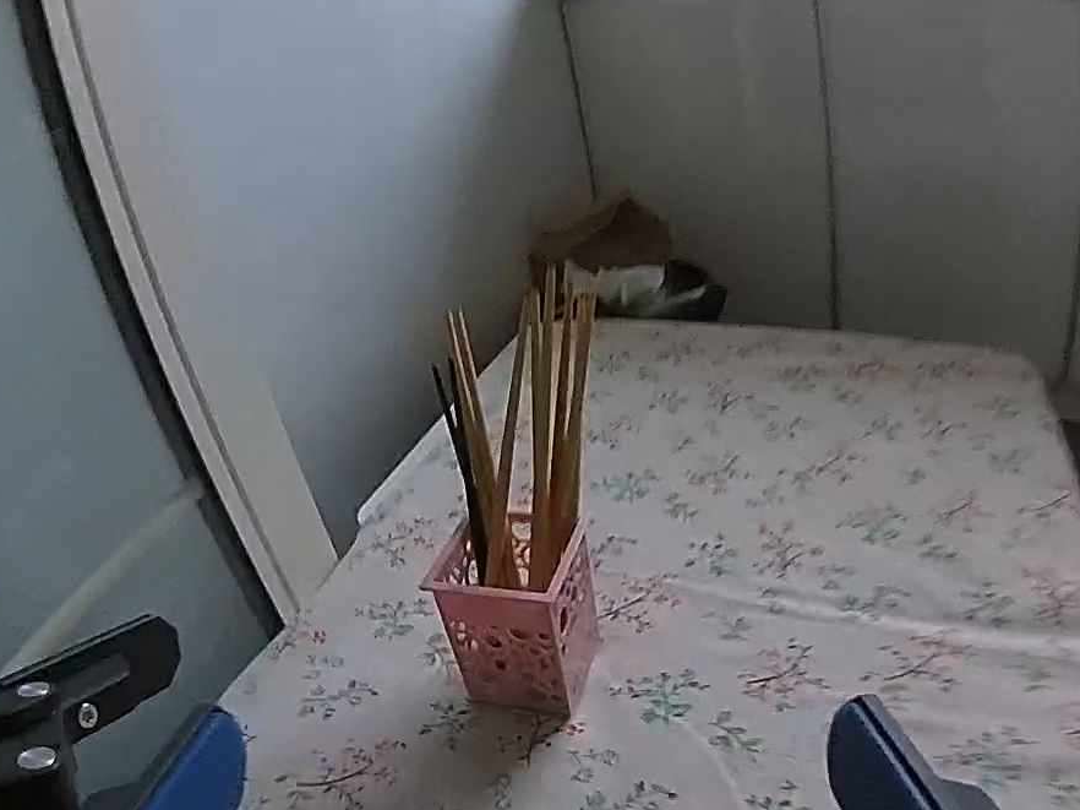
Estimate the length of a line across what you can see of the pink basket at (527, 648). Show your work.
Real span ~ 9.5 cm
Edges: (440, 614), (598, 621)
Span in pixels = sqrt((598 - 440)**2 + (621 - 614)**2) = 158 px
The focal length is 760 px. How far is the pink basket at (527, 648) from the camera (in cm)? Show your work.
Depth = focal length * real span / span in pixels = 760 * 9.5 / 158 = 45.7 cm
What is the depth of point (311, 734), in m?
0.453
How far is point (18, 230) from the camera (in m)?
0.339
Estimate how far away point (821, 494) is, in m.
0.562
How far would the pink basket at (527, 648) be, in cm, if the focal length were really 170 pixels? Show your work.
Depth = focal length * real span / span in pixels = 170 * 9.5 / 158 = 10.2 cm
